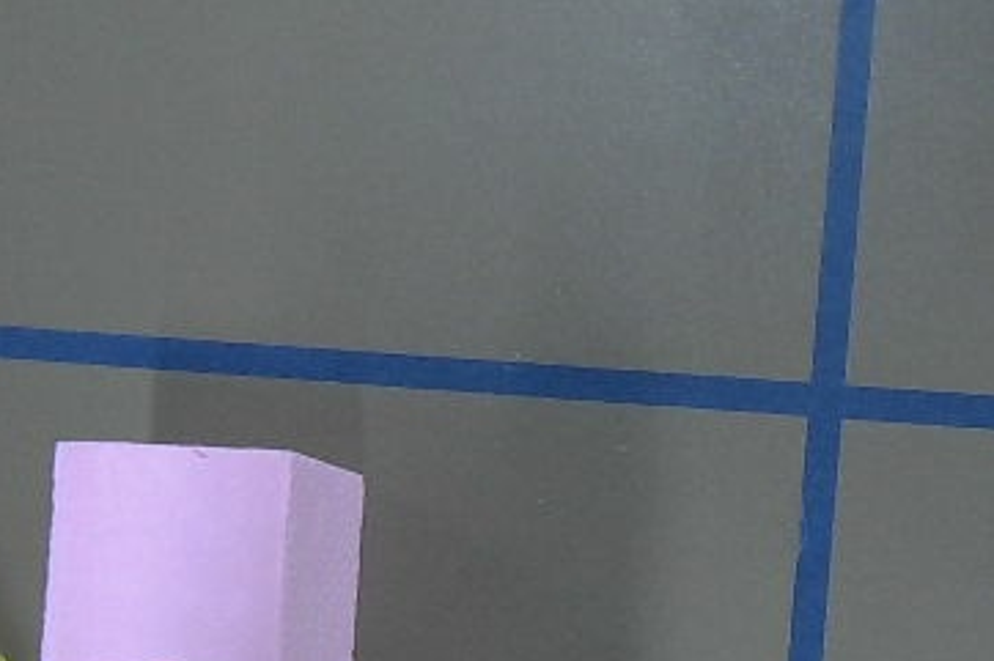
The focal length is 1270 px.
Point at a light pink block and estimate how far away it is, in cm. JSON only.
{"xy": [199, 563], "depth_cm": 32.1}
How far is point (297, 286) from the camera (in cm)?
38.7
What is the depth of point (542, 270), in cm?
38.3
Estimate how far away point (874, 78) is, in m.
0.381
